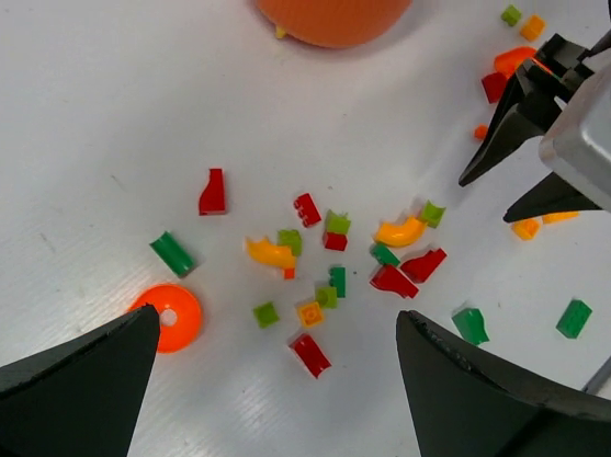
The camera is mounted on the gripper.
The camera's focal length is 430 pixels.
> Rotating the picture 90 degrees counterclockwise, which would sit farther left, the green brick located at (572, 323) or the small orange brick located at (525, 229)?
Options: the green brick | the small orange brick
the small orange brick
> If a visual-servo error is the orange curved lego located at (391, 235)'s pixel position minus the green brick located at (572, 323)'s, does the x part of that error point right or left?
Options: right | left
left
> If a robot wrongly reported which side of the orange curved lego located at (391, 235) the green brick located at (572, 323) is on, what did it report, left or right?
Options: right | left
left
> Would shifting the gripper slightly rightward, as seen by the camera, bring it nearer to the small orange brick located at (525, 229)?
Options: no | yes
yes
